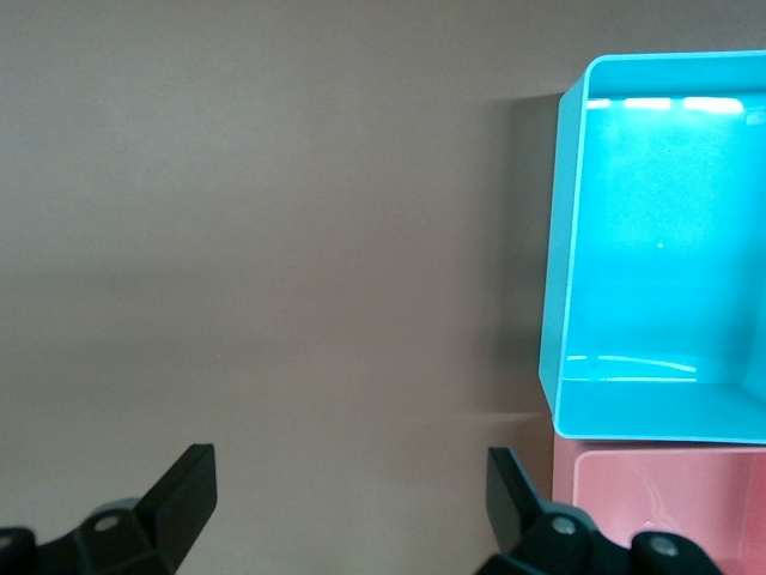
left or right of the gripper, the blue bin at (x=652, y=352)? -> right
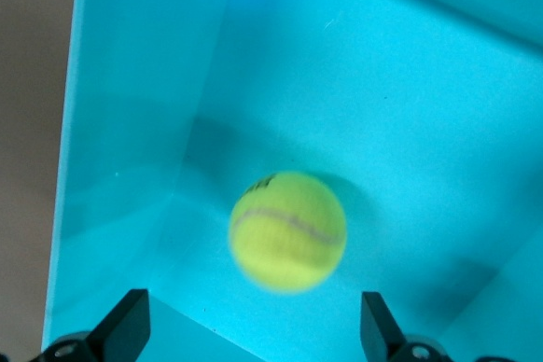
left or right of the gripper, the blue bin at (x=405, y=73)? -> right
